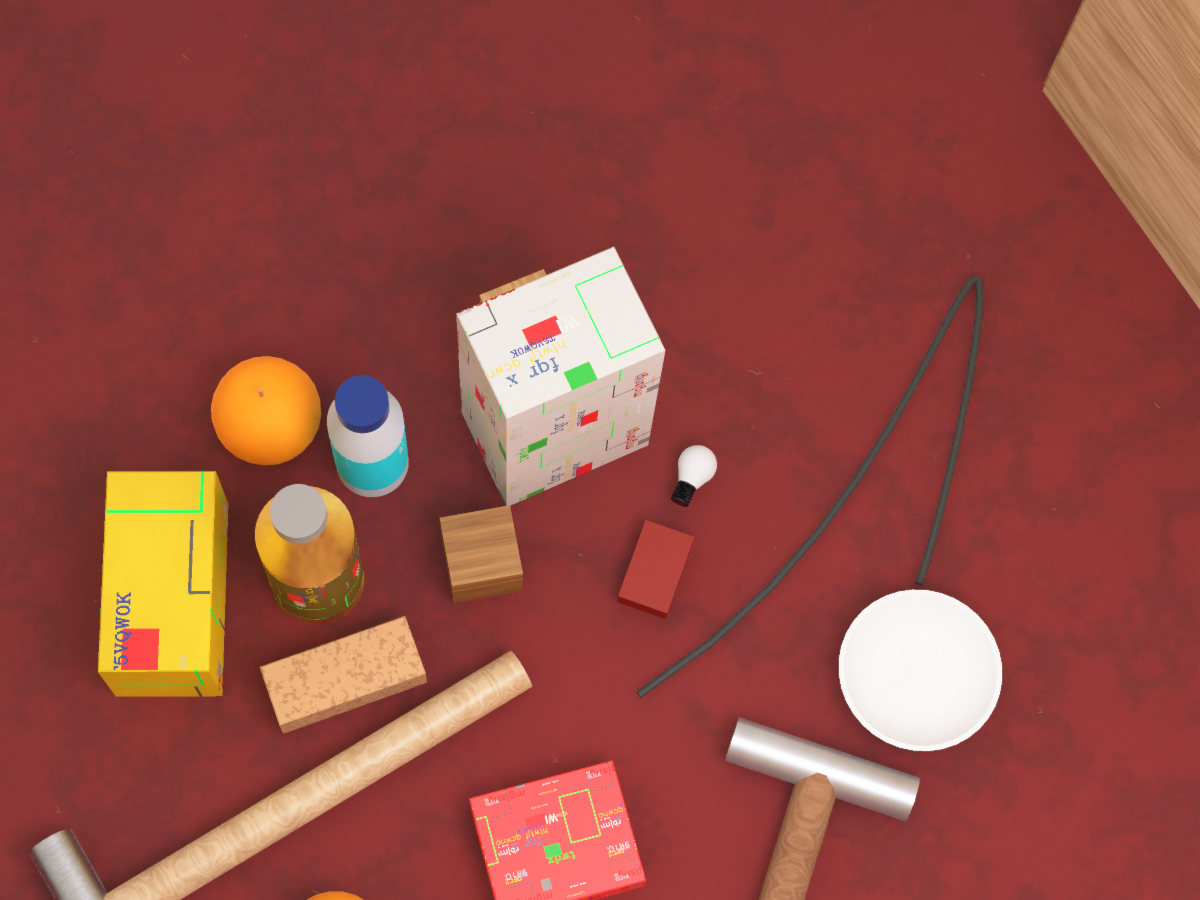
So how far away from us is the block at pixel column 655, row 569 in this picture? 5.0 feet
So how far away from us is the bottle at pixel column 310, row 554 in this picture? 4.6 feet
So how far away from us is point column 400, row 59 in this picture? 5.3 feet
